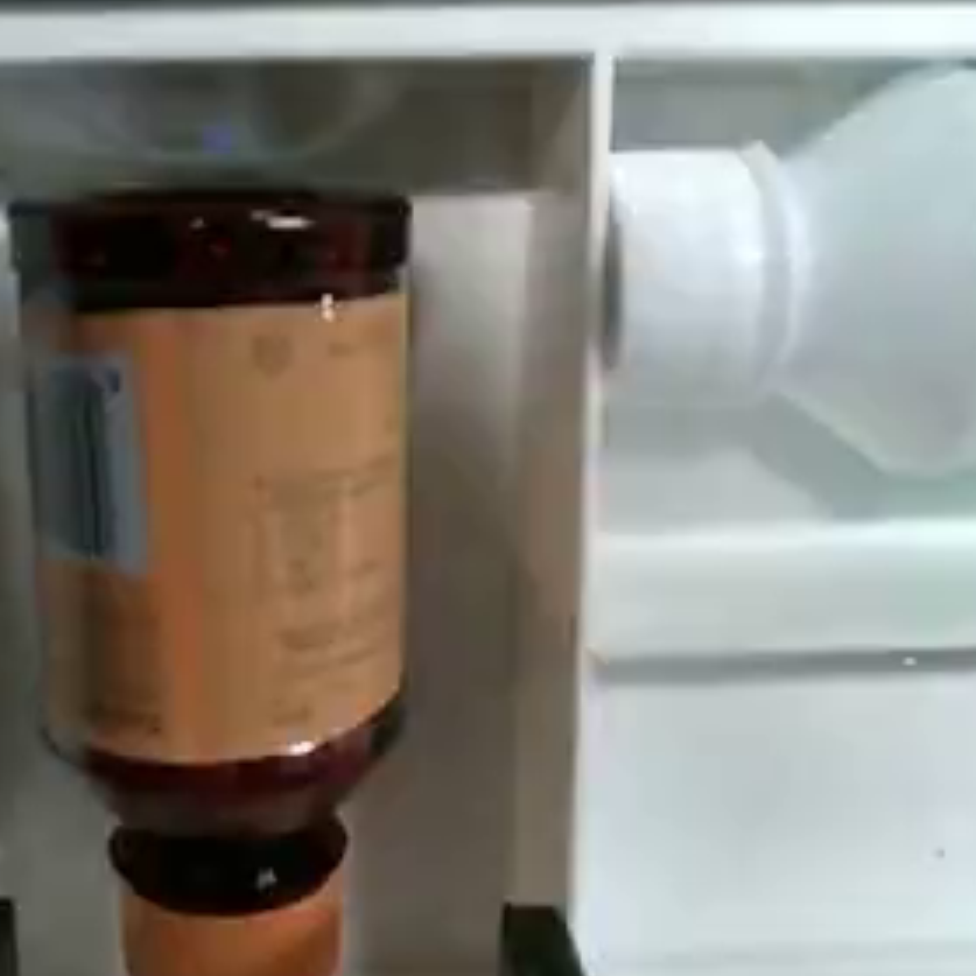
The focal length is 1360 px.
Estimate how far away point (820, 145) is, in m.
0.15
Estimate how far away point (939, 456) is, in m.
0.15
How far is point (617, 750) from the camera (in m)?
0.20
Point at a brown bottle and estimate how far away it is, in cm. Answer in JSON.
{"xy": [215, 330], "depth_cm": 13.4}
